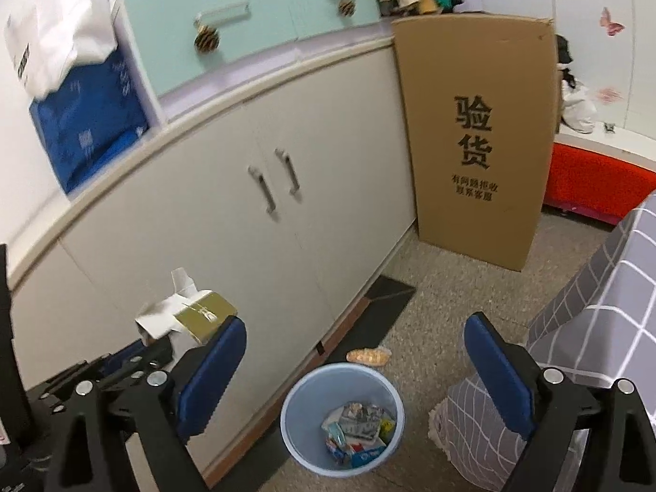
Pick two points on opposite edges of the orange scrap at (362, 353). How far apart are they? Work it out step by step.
Real size ≈ 12.4 cm
Edges: (348, 351), (389, 359)
Apparent size = √((389 - 348)² + (359 - 351)²) = 42 px
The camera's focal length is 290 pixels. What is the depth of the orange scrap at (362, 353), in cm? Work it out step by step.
Distance from the camera = focal length · real size / apparent size = 290 · 12.4 / 42 = 85.6 cm
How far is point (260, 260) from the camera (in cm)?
58.4
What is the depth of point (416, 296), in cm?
97.9
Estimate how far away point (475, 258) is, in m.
1.044
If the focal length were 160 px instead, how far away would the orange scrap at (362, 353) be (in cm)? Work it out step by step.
Distance from the camera = focal length · real size / apparent size = 160 · 12.4 / 42 = 47.2 cm
